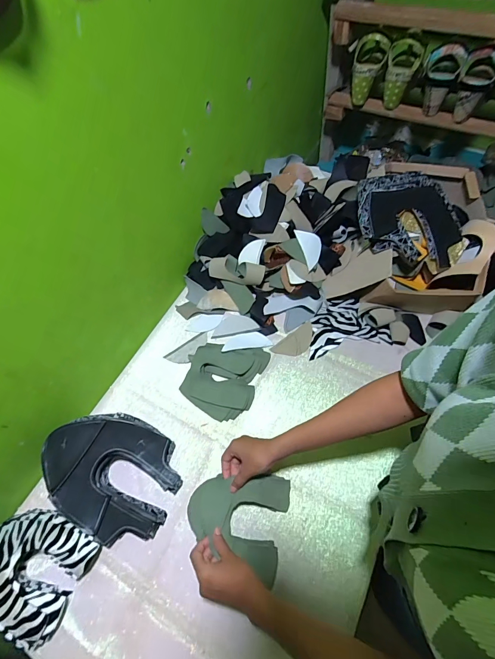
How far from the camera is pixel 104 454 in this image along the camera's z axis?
605mm

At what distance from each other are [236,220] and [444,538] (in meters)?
0.71

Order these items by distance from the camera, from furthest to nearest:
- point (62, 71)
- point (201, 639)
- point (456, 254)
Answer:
1. point (456, 254)
2. point (201, 639)
3. point (62, 71)

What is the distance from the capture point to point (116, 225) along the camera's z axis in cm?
63.2

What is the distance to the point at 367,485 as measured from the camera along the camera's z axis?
598 millimetres

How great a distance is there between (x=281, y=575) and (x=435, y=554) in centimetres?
39.4

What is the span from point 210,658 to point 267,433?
352mm

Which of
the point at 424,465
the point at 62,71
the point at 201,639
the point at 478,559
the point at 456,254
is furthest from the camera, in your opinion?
the point at 456,254

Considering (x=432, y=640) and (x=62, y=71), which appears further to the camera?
(x=62, y=71)

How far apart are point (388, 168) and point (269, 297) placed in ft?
1.34

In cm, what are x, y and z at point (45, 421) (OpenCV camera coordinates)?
(-37.1, 16.9, 61.2)

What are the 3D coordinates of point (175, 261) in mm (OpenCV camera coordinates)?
(-175, -164, 806)

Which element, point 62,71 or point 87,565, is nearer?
point 62,71

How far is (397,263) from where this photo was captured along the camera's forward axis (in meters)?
0.75

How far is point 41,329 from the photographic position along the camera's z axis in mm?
516

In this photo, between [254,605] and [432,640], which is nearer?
[432,640]

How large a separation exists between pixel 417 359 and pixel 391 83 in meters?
0.81

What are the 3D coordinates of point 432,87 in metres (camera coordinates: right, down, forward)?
(0.450, -0.591, 0.812)

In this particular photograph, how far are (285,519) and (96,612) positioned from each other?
0.35 meters

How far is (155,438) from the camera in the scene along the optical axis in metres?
0.64

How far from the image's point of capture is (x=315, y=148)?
1454mm

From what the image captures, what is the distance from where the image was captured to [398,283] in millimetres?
752

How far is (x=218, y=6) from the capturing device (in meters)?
0.85
